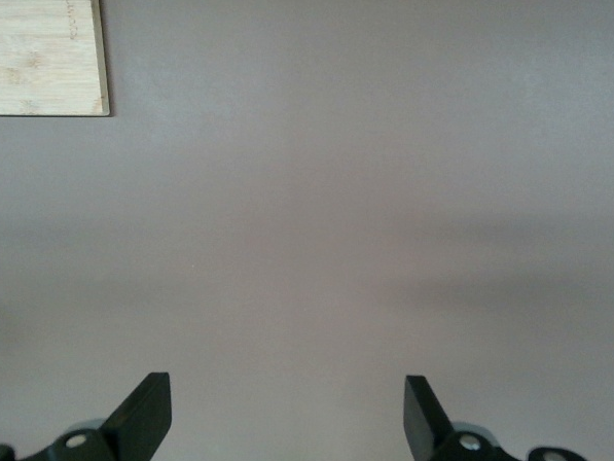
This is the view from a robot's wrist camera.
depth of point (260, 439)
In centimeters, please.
61.8 cm
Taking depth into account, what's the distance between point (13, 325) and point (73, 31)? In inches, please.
17.1 in
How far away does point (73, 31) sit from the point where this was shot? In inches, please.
19.7 in
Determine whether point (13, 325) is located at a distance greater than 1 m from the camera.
Nope
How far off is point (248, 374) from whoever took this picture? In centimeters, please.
59.5 cm
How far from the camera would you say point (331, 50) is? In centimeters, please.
49.1 cm
